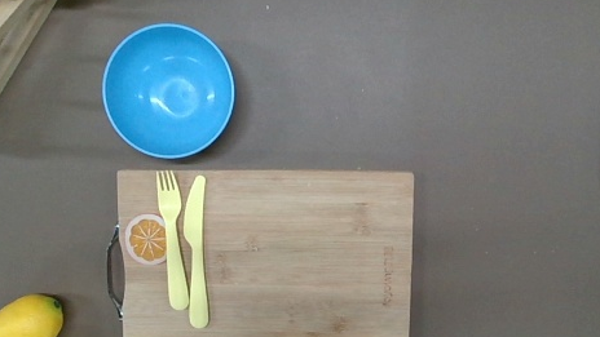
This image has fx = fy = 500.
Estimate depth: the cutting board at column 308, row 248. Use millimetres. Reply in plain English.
Relative to the camera, the cutting board at column 308, row 248 sits at a depth of 559 mm.
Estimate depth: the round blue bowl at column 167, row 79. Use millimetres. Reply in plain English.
Relative to the camera, the round blue bowl at column 167, row 79 sits at a depth of 540 mm.
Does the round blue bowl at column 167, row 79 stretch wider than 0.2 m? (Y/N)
N
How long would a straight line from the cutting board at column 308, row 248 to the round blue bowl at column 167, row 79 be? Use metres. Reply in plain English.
The vector from the cutting board at column 308, row 248 to the round blue bowl at column 167, row 79 has a length of 0.240 m.
